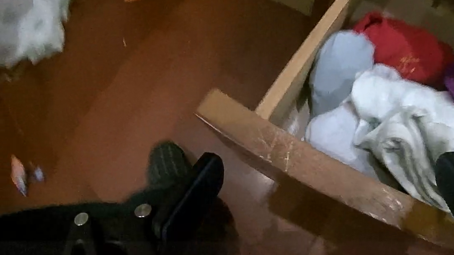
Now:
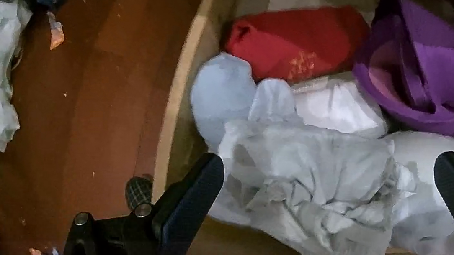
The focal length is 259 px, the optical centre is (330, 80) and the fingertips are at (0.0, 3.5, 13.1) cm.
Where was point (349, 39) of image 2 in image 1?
[442, 60]
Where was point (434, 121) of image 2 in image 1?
out of view
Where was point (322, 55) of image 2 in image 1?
[422, 64]
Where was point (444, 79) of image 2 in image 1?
out of view
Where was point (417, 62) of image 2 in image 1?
out of view
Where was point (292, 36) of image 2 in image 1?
[407, 40]
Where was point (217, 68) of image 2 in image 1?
[352, 36]
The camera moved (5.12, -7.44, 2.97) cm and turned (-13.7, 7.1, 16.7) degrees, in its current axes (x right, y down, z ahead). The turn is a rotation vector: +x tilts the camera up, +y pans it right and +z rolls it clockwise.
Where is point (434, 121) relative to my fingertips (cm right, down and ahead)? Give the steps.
Match in image 1: out of view, so can't triangulate
Estimated depth ≈ 16.3 cm
Right of the camera ≈ 7.0 cm
Down from the camera ≈ 2.7 cm
Offset = (right, down, depth) − fingertips = (7.0, 2.7, 16.3) − (0.0, 3.5, 13.1) = (7.0, -0.8, 3.2) cm
Between the fingers? no
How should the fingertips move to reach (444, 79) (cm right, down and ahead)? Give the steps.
Match in image 1: out of view, so can't triangulate
Estimated depth ≈ 16.3 cm
Right of the camera ≈ 7.7 cm
Down from the camera ≈ -0.1 cm
Offset = (right, down, depth) − fingertips = (7.7, -0.1, 16.3) − (0.0, 3.5, 13.1) = (7.7, -3.6, 3.2) cm
Between the fingers? no
